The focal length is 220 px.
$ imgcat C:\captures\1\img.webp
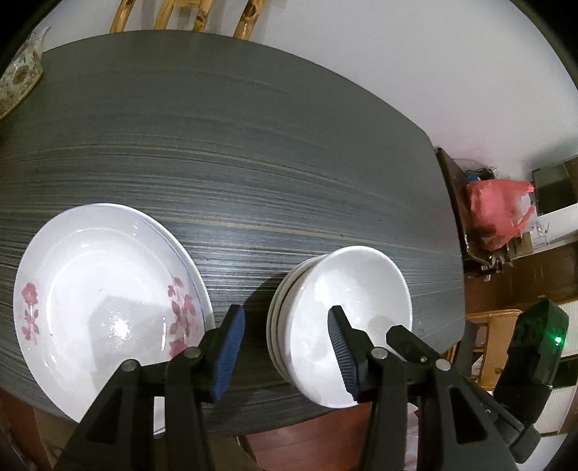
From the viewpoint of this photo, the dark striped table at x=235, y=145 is 221 mm away.
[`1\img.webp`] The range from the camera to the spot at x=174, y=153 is 189 mm.
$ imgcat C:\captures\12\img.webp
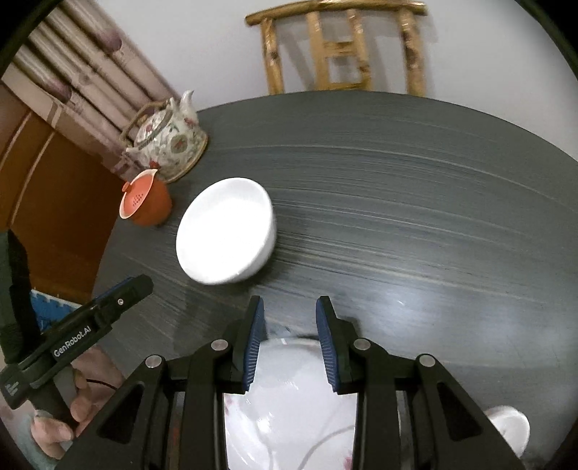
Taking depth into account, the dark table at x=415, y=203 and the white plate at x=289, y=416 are 258 mm apart.
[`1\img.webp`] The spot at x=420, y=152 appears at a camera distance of 447 mm.
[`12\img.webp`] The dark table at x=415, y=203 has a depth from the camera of 212 mm.
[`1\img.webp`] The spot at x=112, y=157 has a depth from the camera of 158 mm.
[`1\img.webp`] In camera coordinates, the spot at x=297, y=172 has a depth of 250 mm.
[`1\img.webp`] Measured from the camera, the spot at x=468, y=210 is 703 mm away.
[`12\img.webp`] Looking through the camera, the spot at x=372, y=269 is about 207 mm away.
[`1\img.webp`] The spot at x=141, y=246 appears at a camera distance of 143 mm.
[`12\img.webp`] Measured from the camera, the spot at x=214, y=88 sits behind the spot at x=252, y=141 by 258 mm.
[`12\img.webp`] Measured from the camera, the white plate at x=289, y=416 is 177 mm away.
